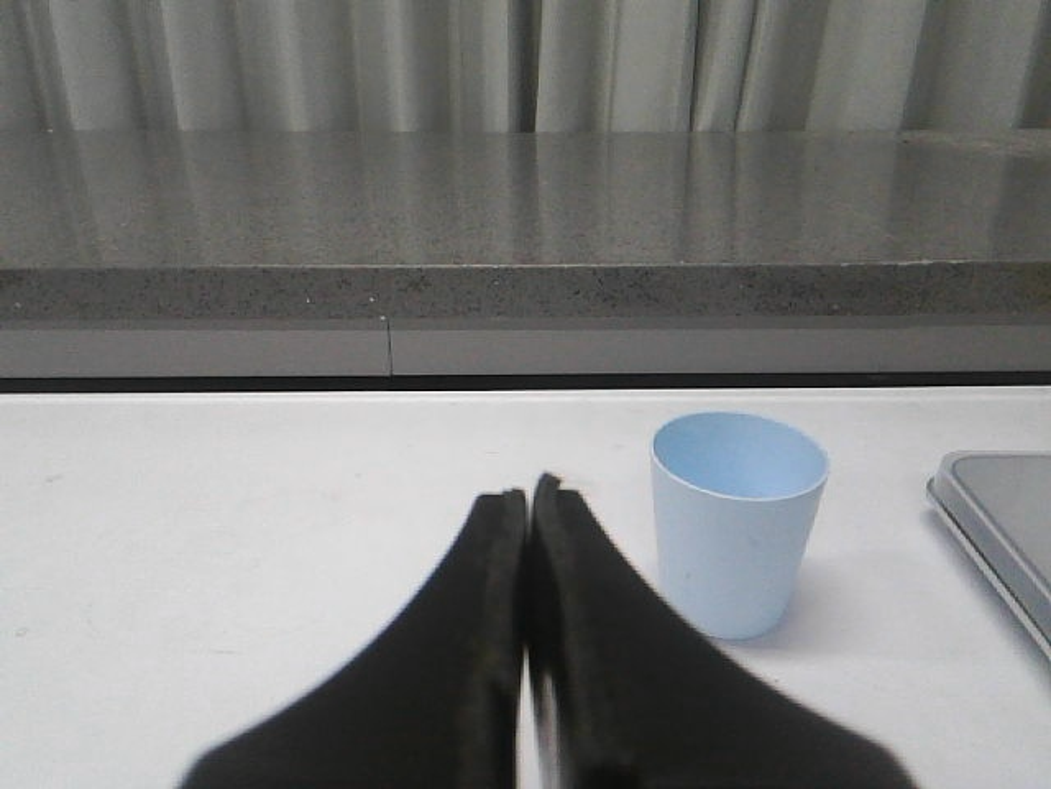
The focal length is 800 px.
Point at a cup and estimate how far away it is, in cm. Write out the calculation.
Pixel: (739, 477)
Opposite edges: (740, 413), (740, 638)
Size in pixels = 638 − 413 = 225 px
Real size ≈ 10.1 cm
Distance from the camera = focal length × real size / size in pixels = 800 × 10.1 / 225 = 35.9 cm
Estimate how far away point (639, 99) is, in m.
1.115
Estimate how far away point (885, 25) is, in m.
1.099
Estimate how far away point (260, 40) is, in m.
1.104
